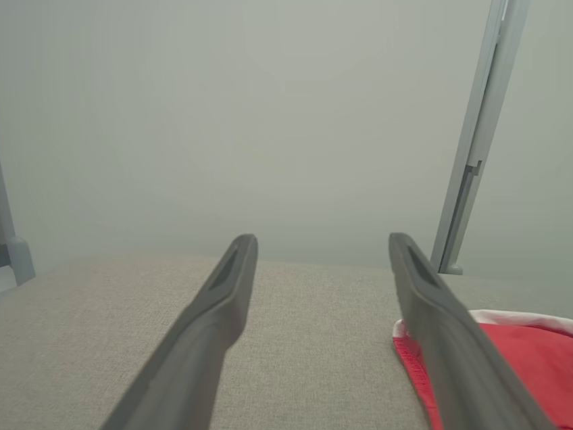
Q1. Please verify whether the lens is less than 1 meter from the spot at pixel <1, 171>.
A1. yes

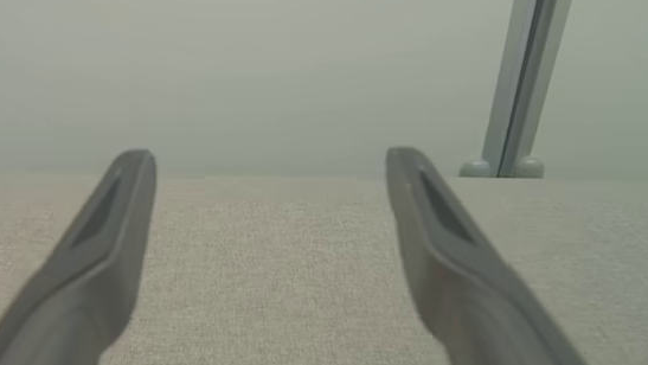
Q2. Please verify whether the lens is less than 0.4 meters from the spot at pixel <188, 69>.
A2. no

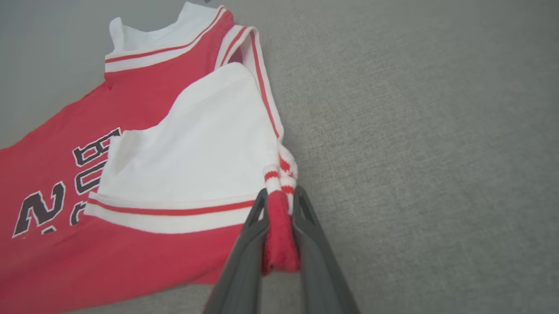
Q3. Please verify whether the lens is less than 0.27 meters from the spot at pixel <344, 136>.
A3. yes

